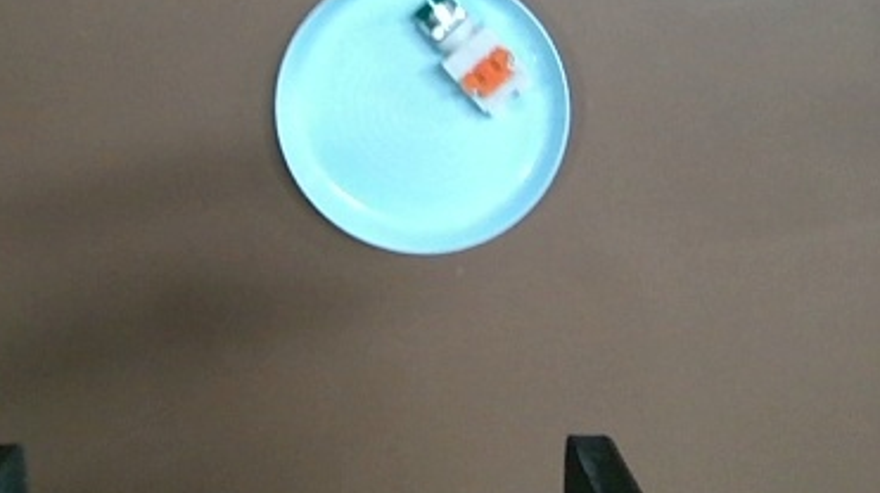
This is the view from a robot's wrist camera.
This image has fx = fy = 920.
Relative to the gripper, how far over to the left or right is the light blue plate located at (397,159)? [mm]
Around 32 millimetres right.
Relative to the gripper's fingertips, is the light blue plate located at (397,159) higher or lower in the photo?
In the photo, the light blue plate located at (397,159) appears higher than the gripper's fingertips.
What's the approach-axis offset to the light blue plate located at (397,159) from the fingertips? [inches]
Approx. 16.8 inches.
